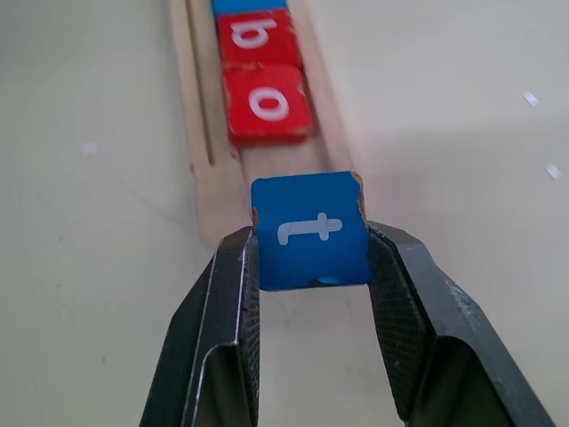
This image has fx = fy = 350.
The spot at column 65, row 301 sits 119 millimetres from the camera.
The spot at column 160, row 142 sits 140 millimetres from the camera.
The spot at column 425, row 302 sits 63 millimetres from the camera.
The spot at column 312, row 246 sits 96 millimetres from the camera.
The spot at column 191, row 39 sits 155 millimetres from the camera.
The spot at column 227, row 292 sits 68 millimetres from the camera.
